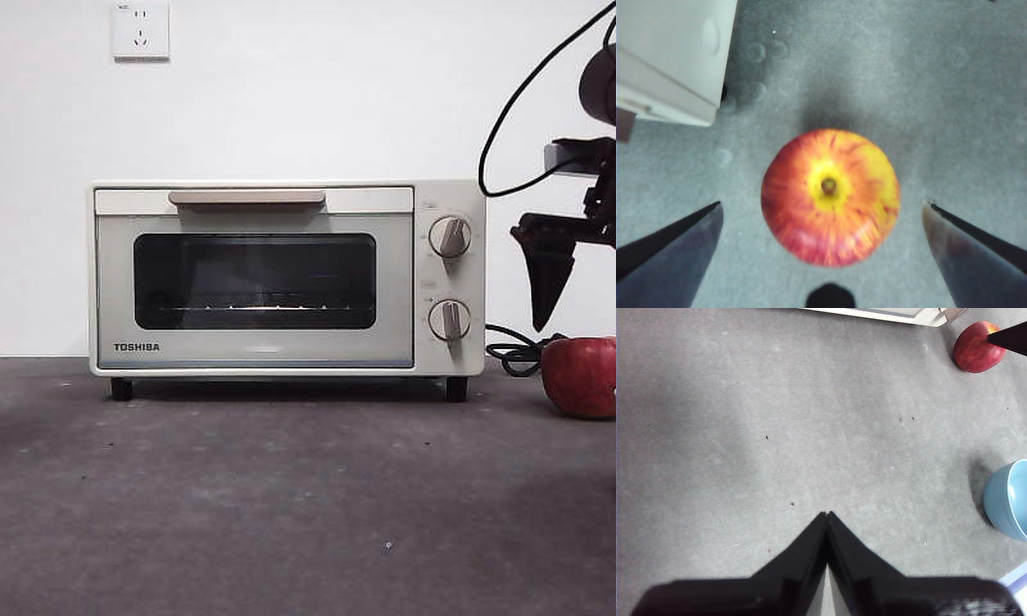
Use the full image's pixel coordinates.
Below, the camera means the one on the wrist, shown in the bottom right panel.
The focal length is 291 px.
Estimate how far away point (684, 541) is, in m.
0.246
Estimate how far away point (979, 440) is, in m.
0.474
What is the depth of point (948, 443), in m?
0.436
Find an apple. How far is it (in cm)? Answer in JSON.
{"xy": [976, 348], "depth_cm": 44.6}
